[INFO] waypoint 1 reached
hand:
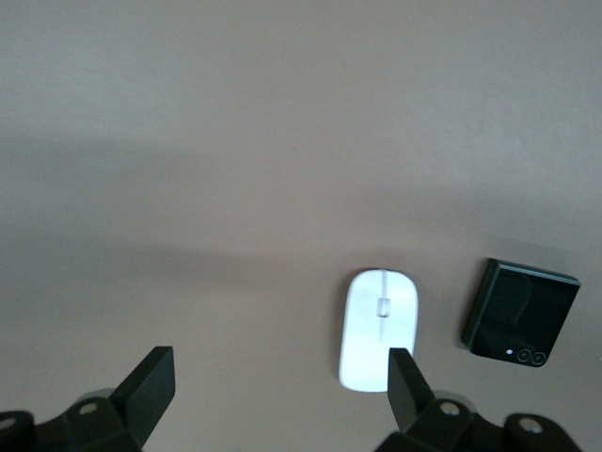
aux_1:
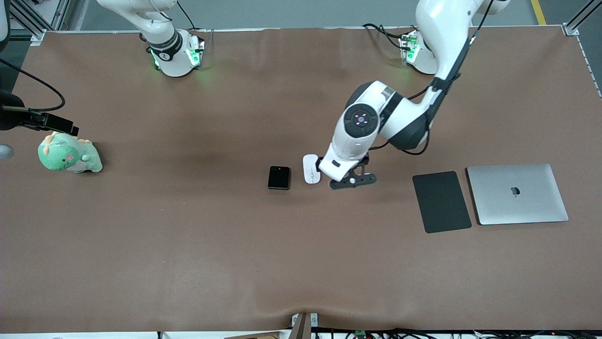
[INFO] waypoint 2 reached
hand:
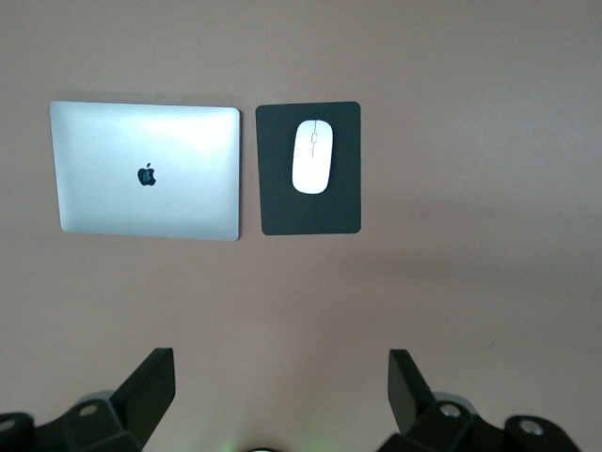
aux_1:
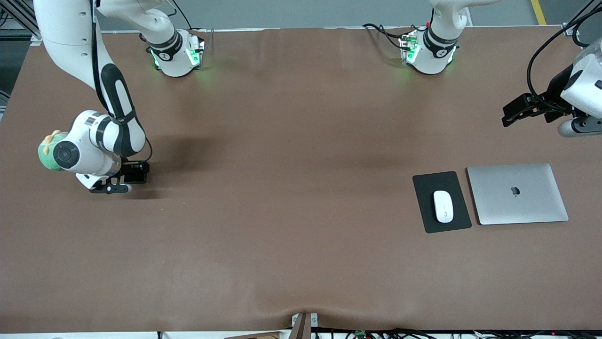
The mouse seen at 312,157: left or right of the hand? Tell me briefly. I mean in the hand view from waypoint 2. Easy: right.
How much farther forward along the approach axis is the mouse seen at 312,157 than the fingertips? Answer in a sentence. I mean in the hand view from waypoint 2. I'd say 0.418 m.
